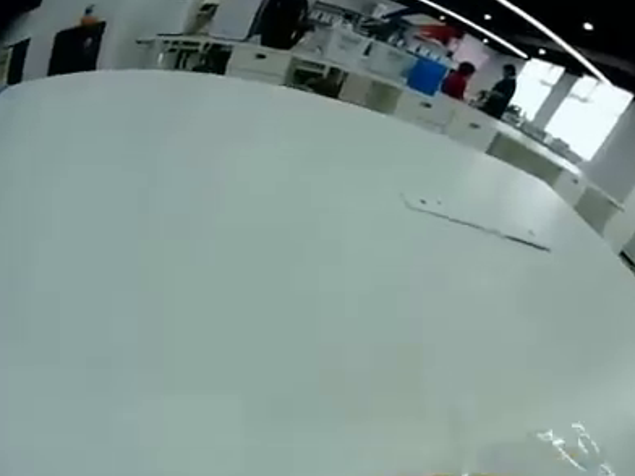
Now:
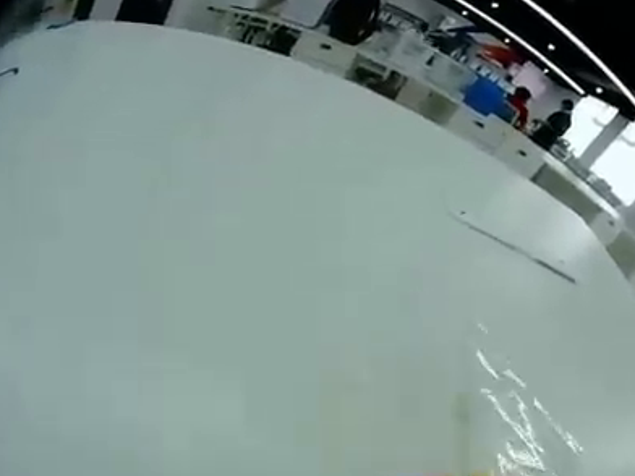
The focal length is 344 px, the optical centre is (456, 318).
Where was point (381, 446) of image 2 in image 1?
[380, 457]
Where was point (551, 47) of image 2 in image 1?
[488, 17]
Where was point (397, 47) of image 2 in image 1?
[331, 43]
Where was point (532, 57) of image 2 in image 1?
[470, 30]
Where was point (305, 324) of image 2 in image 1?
[283, 351]
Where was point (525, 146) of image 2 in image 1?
[476, 118]
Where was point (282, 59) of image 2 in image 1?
[218, 78]
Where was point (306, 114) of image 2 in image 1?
[250, 131]
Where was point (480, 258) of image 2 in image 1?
[446, 244]
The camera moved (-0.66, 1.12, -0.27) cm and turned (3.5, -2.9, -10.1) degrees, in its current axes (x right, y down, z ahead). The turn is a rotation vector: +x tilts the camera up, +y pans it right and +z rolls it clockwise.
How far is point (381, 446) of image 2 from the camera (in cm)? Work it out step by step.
Match in image 1: (380, 457)
Lens distortion: too large to triangulate
Depth by eye ≈ 19.8 cm
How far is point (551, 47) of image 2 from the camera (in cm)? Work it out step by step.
Match in image 1: (488, 17)
Lens distortion: too large to triangulate
Depth by eye ≈ 468.4 cm
